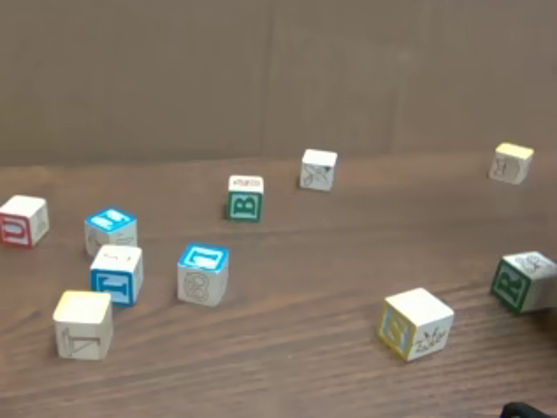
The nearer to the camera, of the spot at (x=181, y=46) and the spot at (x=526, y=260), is the spot at (x=526, y=260).
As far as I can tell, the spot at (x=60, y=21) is 0.549 m from the camera.
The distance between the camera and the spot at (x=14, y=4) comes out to 0.533 m.
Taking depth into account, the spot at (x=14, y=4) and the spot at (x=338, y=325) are 0.432 m apart.
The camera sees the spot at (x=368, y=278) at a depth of 0.449 m.
